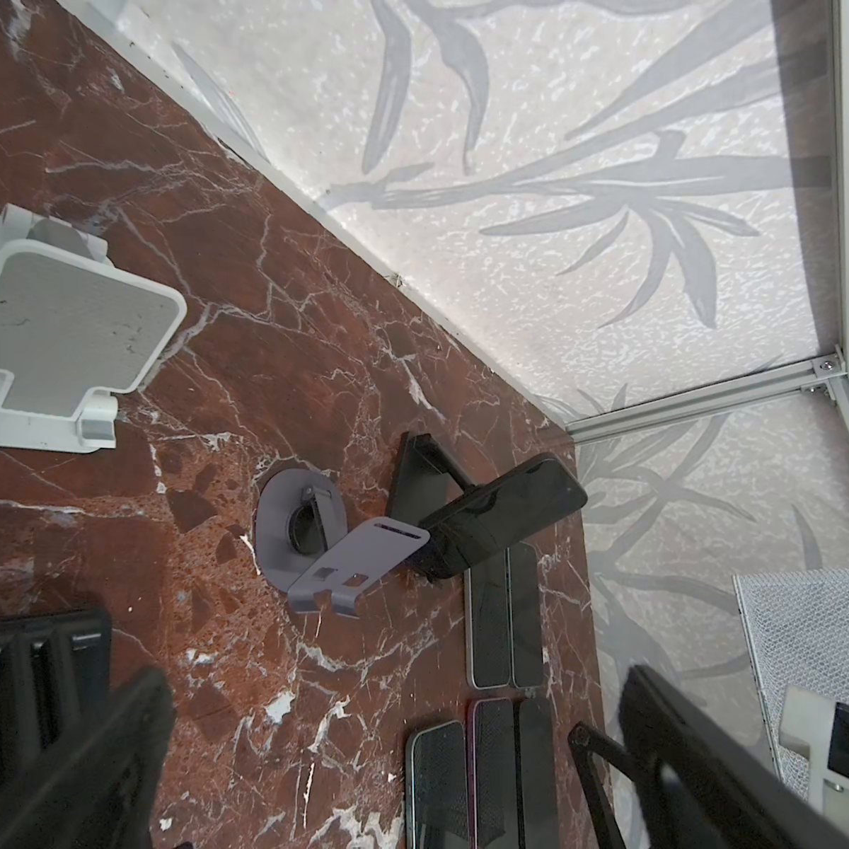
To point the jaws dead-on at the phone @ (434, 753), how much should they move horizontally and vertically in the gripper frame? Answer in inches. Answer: right: 1.3 in, down: 12.1 in
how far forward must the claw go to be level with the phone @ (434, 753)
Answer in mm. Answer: approximately 170 mm
